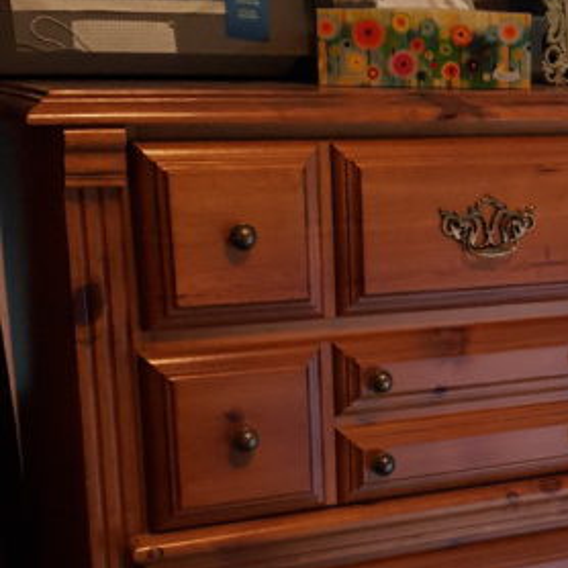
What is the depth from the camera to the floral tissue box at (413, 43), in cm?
175.5
